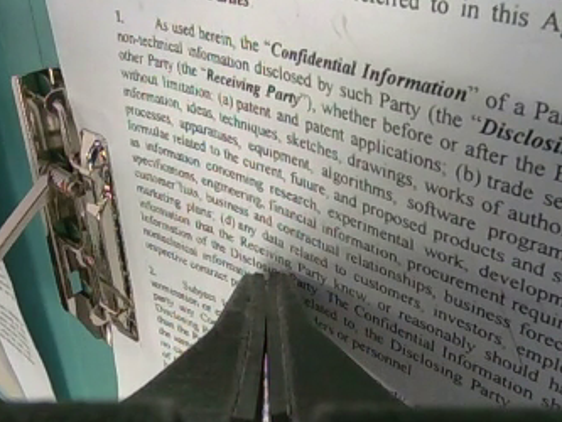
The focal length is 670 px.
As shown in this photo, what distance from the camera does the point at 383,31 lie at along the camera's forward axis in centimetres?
10.7

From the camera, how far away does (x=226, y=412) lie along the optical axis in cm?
7.3

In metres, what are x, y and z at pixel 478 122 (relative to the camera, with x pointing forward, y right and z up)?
(0.103, 0.031, 0.014)

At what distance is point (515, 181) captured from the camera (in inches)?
4.03

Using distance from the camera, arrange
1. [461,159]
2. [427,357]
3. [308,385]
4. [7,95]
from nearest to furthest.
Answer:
[308,385] < [461,159] < [427,357] < [7,95]

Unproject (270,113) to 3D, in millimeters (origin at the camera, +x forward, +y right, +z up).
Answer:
(131, -2, 19)

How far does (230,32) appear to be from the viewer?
129mm

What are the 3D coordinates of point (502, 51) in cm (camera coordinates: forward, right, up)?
(9.6, 3.2, 2.3)

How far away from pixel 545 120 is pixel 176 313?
12.0cm

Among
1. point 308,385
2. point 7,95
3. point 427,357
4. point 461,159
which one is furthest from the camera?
point 7,95

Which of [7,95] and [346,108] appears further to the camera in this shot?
[7,95]

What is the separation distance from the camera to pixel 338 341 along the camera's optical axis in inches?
5.68

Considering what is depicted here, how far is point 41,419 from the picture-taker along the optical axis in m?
0.033

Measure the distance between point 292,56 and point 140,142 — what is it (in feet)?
0.188

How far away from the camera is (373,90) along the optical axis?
0.113 metres

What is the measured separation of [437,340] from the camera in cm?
12.6

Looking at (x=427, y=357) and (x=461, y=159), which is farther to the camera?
(x=427, y=357)

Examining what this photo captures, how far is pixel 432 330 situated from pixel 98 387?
157mm

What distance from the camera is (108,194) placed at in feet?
0.594

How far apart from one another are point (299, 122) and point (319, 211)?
1.9cm

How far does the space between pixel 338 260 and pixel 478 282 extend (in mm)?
30

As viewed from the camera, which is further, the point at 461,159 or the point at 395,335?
the point at 395,335

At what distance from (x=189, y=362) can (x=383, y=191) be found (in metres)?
0.049
